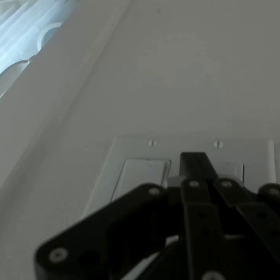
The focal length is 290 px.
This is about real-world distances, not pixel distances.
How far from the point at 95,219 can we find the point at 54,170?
0.128 metres

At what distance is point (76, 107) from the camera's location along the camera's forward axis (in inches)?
10.62

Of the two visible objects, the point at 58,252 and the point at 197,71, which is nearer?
the point at 58,252

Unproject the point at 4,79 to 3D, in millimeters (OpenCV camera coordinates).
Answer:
(-200, -90, 424)

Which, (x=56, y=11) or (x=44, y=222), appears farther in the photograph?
(x=56, y=11)

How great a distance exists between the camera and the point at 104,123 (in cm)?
24.5

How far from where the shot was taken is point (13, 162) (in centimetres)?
22.9

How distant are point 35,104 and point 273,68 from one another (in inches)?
8.69

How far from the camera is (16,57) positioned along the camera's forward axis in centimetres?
123.1

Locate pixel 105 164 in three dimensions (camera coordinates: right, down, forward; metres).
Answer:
(-0.025, 0.018, 0.207)

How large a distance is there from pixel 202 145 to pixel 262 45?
0.139 metres

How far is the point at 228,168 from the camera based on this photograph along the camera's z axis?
0.178 metres

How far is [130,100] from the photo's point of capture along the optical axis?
0.257m

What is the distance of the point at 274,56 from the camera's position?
253mm

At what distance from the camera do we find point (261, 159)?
179mm

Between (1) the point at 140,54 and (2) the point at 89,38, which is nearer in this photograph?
(1) the point at 140,54

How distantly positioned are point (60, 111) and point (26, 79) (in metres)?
0.080
